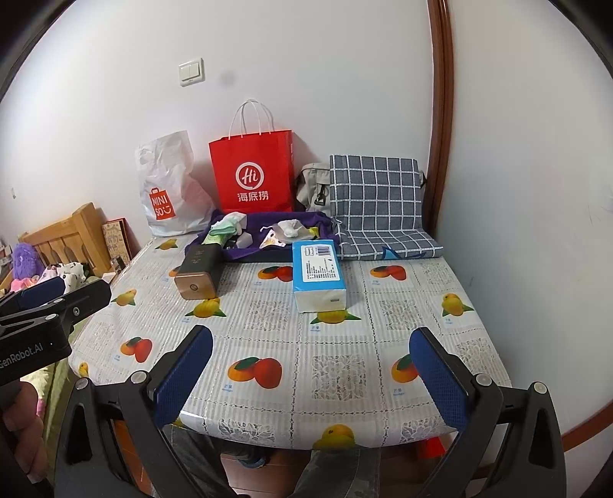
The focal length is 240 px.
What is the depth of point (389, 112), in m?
0.622
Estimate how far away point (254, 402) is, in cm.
27.8
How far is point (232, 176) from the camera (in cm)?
63.9
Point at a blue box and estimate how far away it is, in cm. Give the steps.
Position in the image: (320, 289)
Endpoints: (293, 277), (341, 274)
Size in pixels = sqrt((341 - 293)^2 + (277 - 274)^2) = 48 px
Actual size: about 8.5 cm
Depth = focal length * actual size / size in pixels = 240 * 8.5 / 48 = 42.5 cm
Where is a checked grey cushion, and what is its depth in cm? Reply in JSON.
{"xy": [375, 196], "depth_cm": 61.5}
